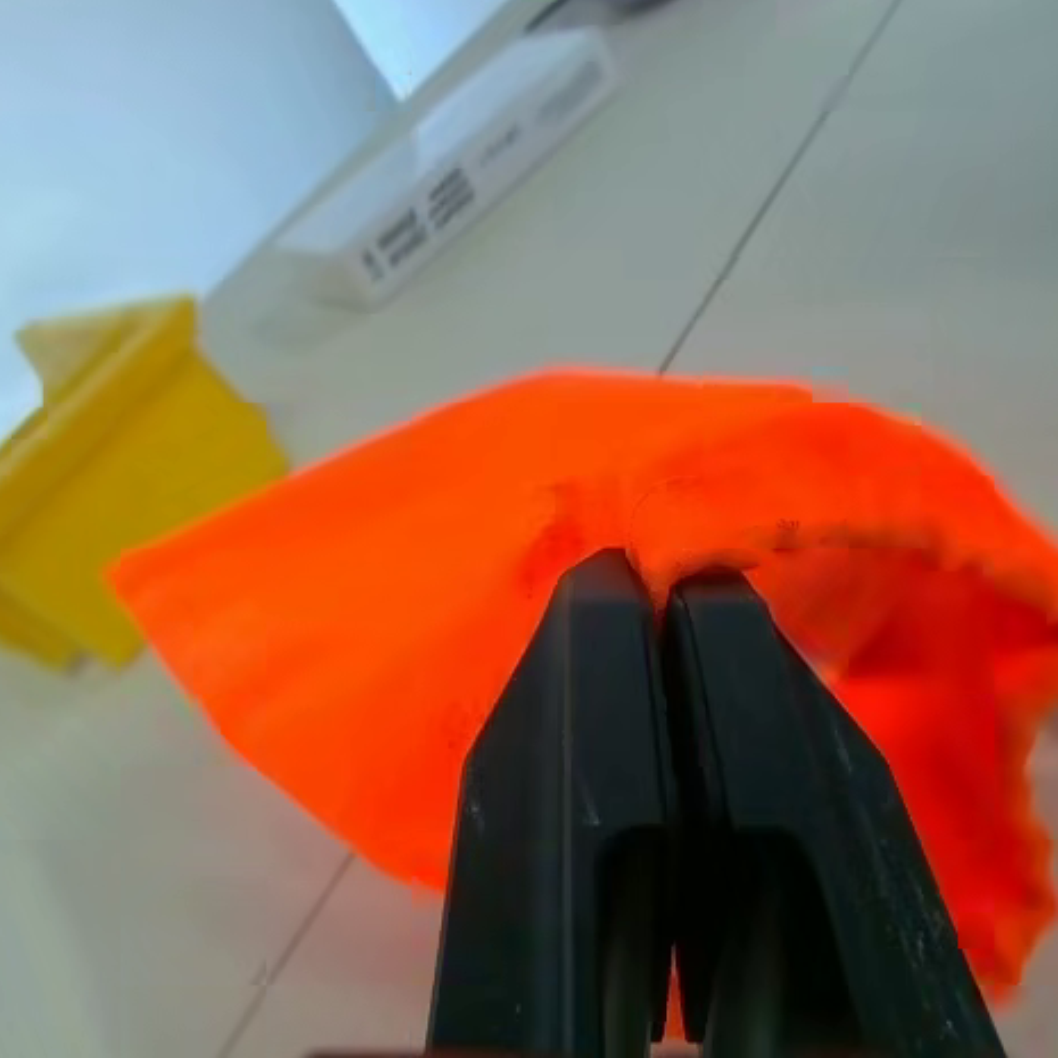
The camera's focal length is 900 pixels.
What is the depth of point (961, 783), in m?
0.122
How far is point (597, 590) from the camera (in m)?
0.079
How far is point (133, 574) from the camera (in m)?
0.207
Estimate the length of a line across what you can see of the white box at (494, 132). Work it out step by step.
Actual span ≈ 19.7 cm
Endpoints: (315, 282), (602, 43)
Span in the image = sqrt((602 - 315)^2 + (282 - 43)^2) = 373 px
